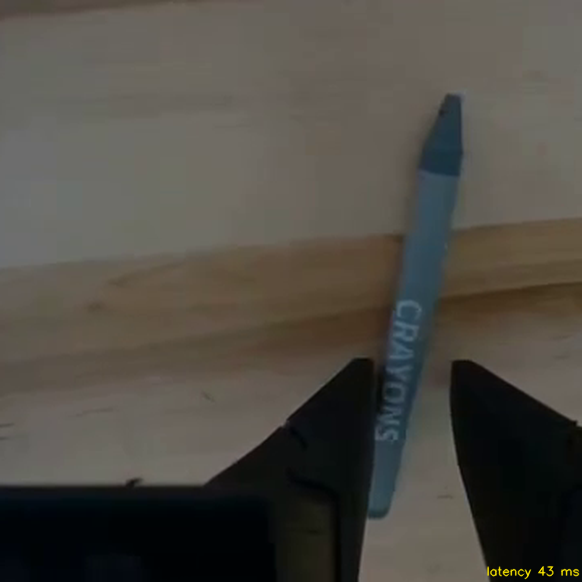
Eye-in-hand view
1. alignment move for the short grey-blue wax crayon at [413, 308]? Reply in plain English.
Needs 0.2 cm to the left and 1.7 cm up to point at the short grey-blue wax crayon at [413, 308].
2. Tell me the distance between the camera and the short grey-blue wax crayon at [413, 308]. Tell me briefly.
10.5 cm, roughly.
